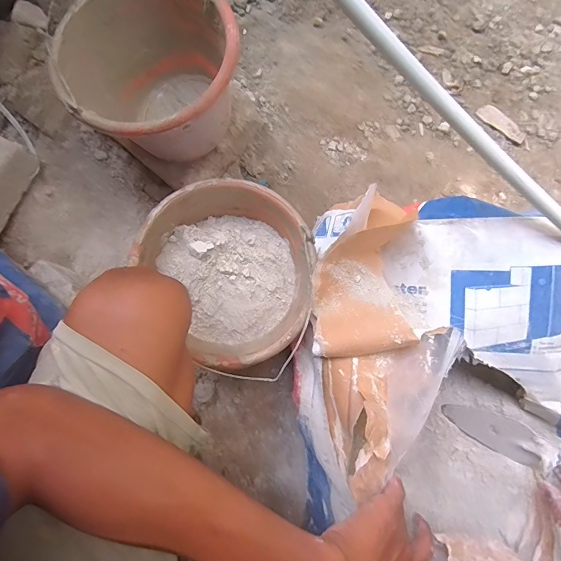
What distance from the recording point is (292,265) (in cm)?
56.1

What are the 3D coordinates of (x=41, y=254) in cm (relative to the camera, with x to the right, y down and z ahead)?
(-41.8, -4.6, 65.5)

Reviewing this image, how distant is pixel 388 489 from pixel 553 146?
2.280 ft

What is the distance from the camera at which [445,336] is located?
19.13 inches

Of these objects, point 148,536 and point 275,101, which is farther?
point 275,101

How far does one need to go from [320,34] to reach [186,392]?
0.761 m

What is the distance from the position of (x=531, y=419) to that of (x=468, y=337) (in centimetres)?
19.1

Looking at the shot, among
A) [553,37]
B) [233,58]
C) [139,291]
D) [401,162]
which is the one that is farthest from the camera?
[553,37]

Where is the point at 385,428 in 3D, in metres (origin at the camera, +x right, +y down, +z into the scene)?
(0.110, 0.155, 0.403)

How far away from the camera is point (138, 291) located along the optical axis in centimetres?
31.6

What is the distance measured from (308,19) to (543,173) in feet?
1.834

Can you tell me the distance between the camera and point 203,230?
54.8 centimetres

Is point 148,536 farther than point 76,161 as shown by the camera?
No

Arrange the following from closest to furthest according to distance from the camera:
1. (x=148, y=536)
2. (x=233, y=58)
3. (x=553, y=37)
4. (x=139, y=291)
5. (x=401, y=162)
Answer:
1. (x=148, y=536)
2. (x=139, y=291)
3. (x=233, y=58)
4. (x=401, y=162)
5. (x=553, y=37)

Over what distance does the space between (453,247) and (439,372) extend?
0.520 ft

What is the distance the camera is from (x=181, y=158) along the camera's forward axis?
57.6cm

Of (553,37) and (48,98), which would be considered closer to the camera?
(48,98)

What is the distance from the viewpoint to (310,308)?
493 mm

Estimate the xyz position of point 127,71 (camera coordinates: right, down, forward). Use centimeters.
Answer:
(-24.6, -33.7, 59.7)

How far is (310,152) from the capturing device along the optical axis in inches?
27.04

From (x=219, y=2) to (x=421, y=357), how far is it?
511 millimetres

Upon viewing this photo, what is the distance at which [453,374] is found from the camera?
60.9 centimetres

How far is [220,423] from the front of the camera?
0.636m
